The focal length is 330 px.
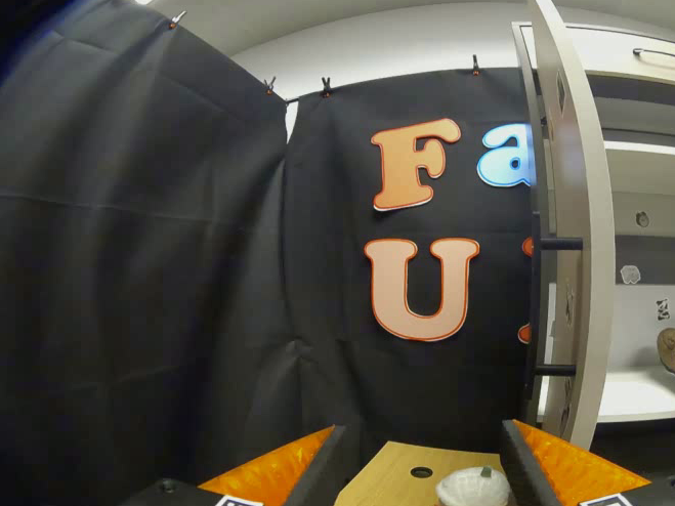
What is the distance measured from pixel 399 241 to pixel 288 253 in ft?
1.210

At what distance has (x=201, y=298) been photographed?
809mm

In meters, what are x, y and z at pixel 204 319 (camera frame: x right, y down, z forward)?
(-0.362, 0.184, 0.805)

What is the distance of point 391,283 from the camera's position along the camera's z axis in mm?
1017

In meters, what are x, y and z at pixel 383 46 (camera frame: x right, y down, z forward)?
(0.137, -1.152, 1.304)

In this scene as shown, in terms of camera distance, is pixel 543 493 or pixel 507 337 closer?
pixel 543 493

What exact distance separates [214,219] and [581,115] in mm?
888

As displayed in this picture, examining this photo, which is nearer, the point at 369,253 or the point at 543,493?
the point at 543,493

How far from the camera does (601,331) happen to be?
0.150 m

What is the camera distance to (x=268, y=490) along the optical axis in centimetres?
8.5

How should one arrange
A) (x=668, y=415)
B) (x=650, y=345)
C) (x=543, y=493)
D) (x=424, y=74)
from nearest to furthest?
1. (x=543, y=493)
2. (x=668, y=415)
3. (x=650, y=345)
4. (x=424, y=74)

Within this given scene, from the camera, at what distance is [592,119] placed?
0.538ft

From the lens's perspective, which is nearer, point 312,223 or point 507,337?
point 507,337

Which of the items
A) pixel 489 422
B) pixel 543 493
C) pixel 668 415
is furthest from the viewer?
pixel 489 422

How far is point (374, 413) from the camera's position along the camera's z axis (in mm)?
991

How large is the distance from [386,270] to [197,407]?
730 mm

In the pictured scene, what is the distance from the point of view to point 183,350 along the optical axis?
72.9 cm

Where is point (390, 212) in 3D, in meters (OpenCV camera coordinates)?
(0.169, -0.150, 1.049)

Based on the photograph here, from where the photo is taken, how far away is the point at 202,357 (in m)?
0.768

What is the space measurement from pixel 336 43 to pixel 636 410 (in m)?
1.985

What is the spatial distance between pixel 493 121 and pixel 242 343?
1118mm

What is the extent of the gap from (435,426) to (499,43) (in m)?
1.784

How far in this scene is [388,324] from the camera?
1.008 m
